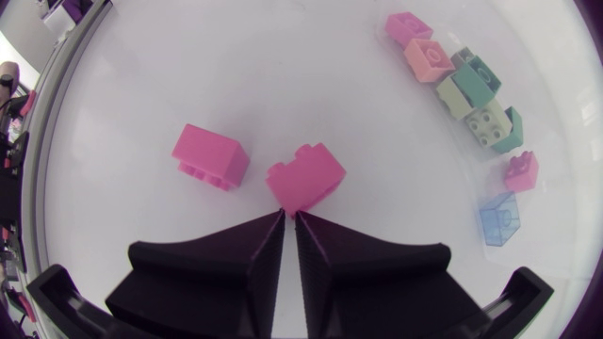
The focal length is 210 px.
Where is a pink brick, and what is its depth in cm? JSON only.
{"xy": [302, 180], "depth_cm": 9.9}
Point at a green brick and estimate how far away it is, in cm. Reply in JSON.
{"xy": [467, 79], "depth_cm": 10.5}
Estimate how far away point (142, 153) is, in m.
0.13
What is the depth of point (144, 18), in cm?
17.5
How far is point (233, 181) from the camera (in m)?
0.11
